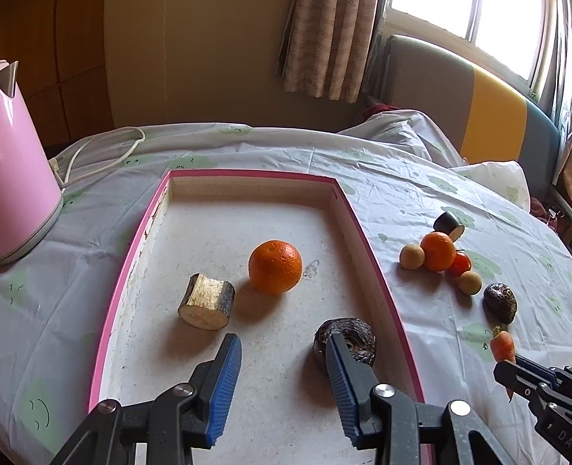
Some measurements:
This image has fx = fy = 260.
### Looking at this photo, is the dark lumpy root at pixel column 356, row 336 or the point at column 407, row 164 farther from where the picture was taken?
(A) the dark lumpy root at pixel column 356, row 336 (B) the point at column 407, row 164
B

### Depth of the point at column 257, row 384 from the viewer?
(A) 10.0 inches (B) 3.0 inches (C) 18.2 inches (D) 5.5 inches
D

### In three-dimensional space, how far apart are the point at column 491, row 218 and the point at column 320, row 277?
(A) 24.8 inches (B) 14.9 inches
B

### How far away from the viewer does the point at column 79, row 226 sit?
(A) 9.2 inches (B) 5.7 inches
A

### Range to the point at column 320, row 277?
(A) 8.4 inches (B) 17.0 inches
A

### Kindly provide the distance between the point at column 78, row 170 and the dark lumpy root at pixel column 356, row 336.
(A) 18.4 inches (B) 10.1 inches
A

### Find the distance between the point at column 399, row 417 and the camera.
(A) 2.2 inches (B) 1.4 inches
A

